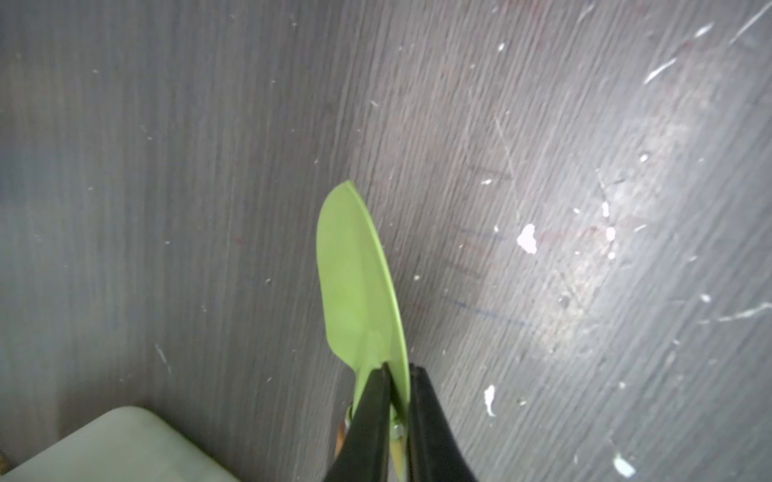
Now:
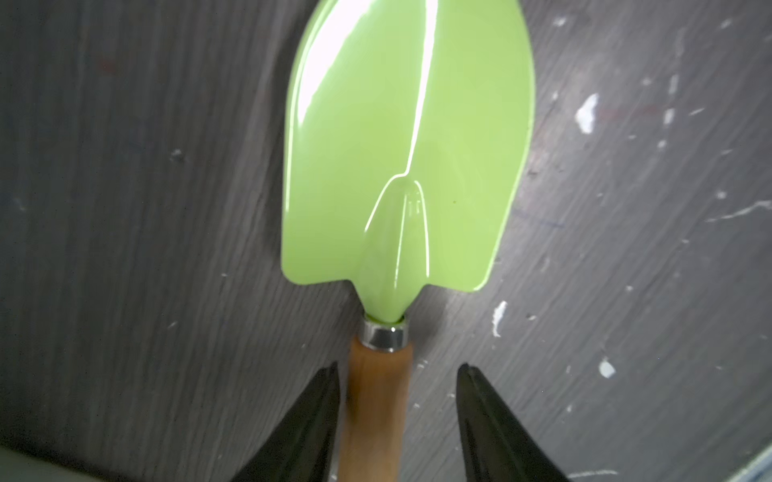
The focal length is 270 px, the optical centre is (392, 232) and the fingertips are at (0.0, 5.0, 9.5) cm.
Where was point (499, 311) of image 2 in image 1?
[489, 393]
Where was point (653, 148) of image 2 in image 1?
[603, 260]
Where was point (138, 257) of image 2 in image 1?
[252, 337]
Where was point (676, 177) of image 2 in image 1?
[641, 283]
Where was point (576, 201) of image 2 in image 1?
[537, 305]
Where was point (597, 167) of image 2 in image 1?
[549, 278]
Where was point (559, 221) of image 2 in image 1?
[526, 321]
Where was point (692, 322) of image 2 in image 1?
[725, 430]
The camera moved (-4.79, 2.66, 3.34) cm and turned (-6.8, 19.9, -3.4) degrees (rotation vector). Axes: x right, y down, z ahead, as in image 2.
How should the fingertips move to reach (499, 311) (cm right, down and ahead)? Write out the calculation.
Same point in image 1: (489, 393)
Lens distortion: small
Without the rotation = (489, 393) rotated by (6.8, -19.9, 3.4) degrees = (381, 347)
Shift in x = 381 - 499 = -118 px
Pixels from centre = 381 - 392 = -11 px
Depth = (focal length · move right - pixels from centre · move ahead) / shift = (270 · (-4.79) - (-11) · 3.34) / (-118) = (-1293.3 - (-36.74)) / (-118) = -1256.56 / (-118) = 10.6 cm
Right of the camera ≈ 4.2 cm
Down from the camera ≈ 2.9 cm
From the fingertips = (right, down, depth) - fingertips = (4.2, 2.9, 10.6) - (0.0, 5.0, 9.5) = (4.2, -2.1, 1.1) cm
Would the fingertips close on that exact spot? no
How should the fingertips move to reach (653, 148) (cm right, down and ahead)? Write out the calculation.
Same point in image 1: (603, 260)
Lens distortion: small
Without the rotation = (603, 260) rotated by (6.8, -19.9, 3.4) degrees = (479, 233)
Shift in x = 479 - 653 = -174 px
Pixels from centre = 479 - 392 = 87 px
Depth = (focal length · move right - pixels from centre · move ahead) / shift = (270 · (-4.79) - 87 · 3.34) / (-174) = (-1293.3 - 290.58) / (-174) = -1583.88 / (-174) = 9.1 cm
Right of the camera ≈ 8.8 cm
Down from the camera ≈ -2.6 cm
From the fingertips = (right, down, depth) - fingertips = (8.8, -2.6, 9.1) - (0.0, 5.0, 9.5) = (8.8, -7.6, -0.4) cm
Would the fingertips close on that exact spot? no
